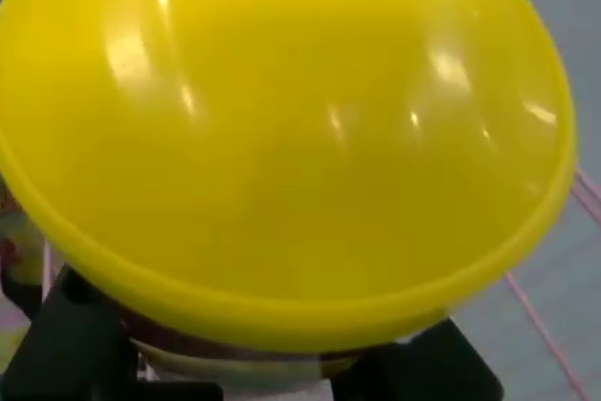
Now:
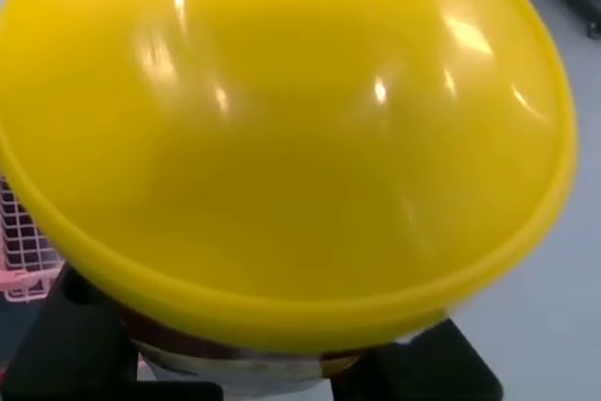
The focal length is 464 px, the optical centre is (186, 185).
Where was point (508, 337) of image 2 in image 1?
out of view
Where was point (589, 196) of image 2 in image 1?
out of view
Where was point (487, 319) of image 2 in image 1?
out of view
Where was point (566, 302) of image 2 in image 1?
out of view
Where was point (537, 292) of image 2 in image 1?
out of view
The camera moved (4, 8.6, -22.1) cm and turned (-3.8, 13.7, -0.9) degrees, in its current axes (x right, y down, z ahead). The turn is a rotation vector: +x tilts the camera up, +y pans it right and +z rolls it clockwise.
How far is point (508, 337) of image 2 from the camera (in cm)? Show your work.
Match in image 1: out of view, so can't triangulate
Depth by eye: about 133.8 cm
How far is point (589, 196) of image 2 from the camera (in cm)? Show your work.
Match in image 1: out of view, so can't triangulate
Depth by eye: about 161.6 cm
